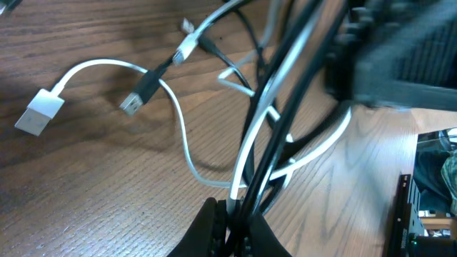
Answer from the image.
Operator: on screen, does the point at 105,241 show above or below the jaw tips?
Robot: Below.
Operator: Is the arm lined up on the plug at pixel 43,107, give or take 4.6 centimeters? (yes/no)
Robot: No.
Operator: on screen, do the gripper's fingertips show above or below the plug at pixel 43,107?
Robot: Below.
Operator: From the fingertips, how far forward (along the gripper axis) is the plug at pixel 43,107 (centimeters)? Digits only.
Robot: 6.0
